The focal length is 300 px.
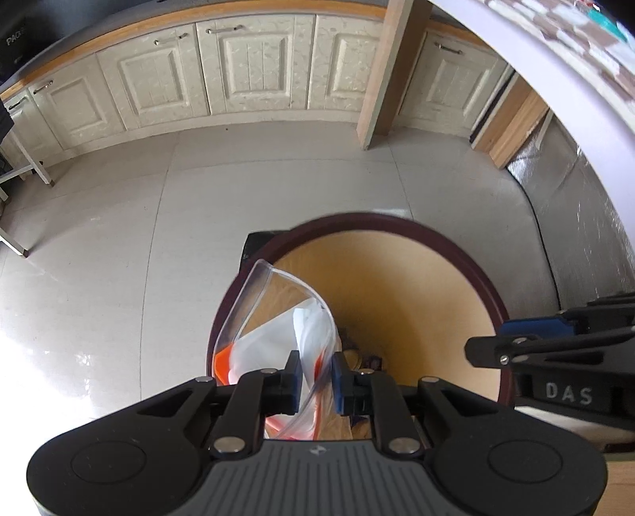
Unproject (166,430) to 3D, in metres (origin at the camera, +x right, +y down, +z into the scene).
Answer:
(-0.037, 0.035, 0.060)

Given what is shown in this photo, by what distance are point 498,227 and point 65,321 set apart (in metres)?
1.432

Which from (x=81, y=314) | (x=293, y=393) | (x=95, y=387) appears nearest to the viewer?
(x=293, y=393)

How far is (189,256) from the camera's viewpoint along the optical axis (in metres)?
0.739

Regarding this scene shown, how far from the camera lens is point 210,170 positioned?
848 mm

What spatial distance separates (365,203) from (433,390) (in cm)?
82.2

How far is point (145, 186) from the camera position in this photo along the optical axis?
810mm

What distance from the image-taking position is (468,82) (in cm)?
74.8

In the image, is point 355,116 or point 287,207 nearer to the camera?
point 287,207

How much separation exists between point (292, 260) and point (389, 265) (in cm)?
10.2

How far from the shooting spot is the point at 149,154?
0.860m

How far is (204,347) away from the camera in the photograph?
0.658 meters

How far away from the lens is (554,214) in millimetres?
790

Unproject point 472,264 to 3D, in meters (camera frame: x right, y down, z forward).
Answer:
(0.136, -0.022, 0.232)

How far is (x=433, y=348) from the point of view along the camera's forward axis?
31.8 cm

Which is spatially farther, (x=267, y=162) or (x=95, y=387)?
(x=267, y=162)

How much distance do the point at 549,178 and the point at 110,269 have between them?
1.492m

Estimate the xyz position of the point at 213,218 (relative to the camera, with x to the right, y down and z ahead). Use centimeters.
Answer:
(-29.2, -20.0, 78.5)

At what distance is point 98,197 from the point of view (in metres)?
0.784

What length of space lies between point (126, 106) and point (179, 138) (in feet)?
0.827

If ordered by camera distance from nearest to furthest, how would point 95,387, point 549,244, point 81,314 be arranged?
point 95,387 → point 81,314 → point 549,244

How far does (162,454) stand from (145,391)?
704 mm
